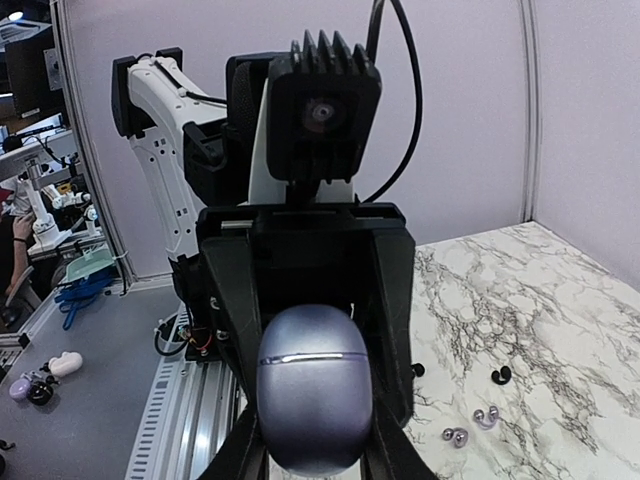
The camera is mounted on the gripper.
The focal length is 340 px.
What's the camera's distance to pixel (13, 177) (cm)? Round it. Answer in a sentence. The estimated depth of pixel (13, 177) from the camera is 68 centimeters.
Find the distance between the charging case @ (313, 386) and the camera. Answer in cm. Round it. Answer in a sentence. The charging case @ (313, 386) appears at a camera distance of 7 centimeters.
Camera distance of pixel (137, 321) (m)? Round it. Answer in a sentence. From the viewpoint of this photo, pixel (137, 321) is 0.60 meters away.
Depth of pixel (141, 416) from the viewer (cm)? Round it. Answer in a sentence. Seen from the camera, pixel (141, 416) lies at a depth of 39 centimeters.
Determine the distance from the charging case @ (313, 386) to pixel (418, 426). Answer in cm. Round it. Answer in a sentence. The actual distance between the charging case @ (313, 386) and pixel (418, 426) is close to 35 centimeters.
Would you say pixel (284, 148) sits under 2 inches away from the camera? No
